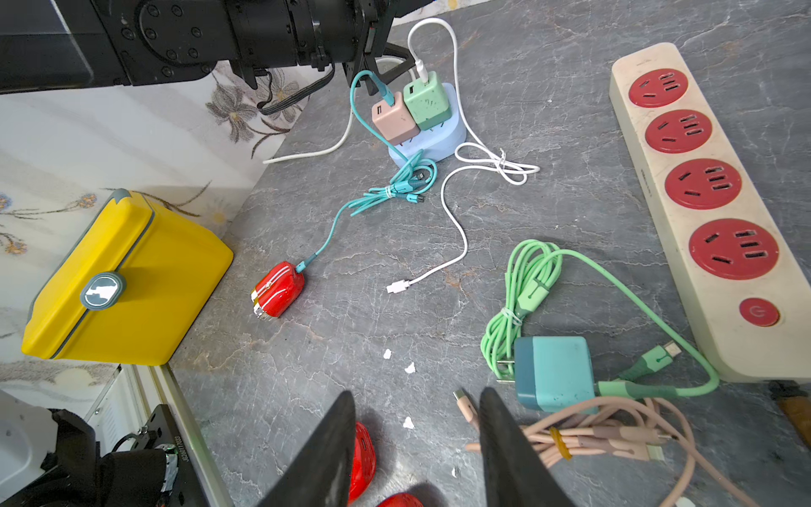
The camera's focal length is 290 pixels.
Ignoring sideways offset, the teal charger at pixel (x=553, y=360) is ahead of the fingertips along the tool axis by 0.07 m.
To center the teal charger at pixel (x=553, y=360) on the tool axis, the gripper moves 0.09 m to the right and 0.06 m down.
